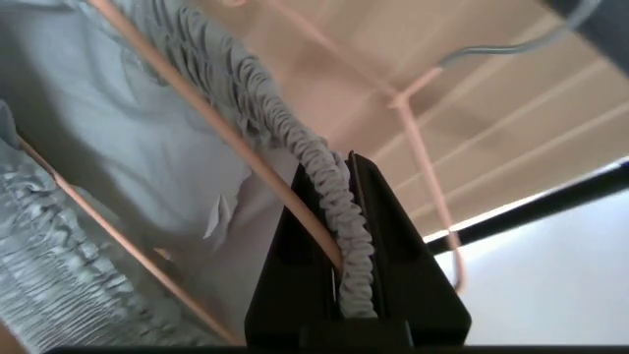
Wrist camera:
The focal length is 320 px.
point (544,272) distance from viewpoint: 92.7 centimeters
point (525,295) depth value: 95.8 centimeters
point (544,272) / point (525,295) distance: 9.1 centimeters
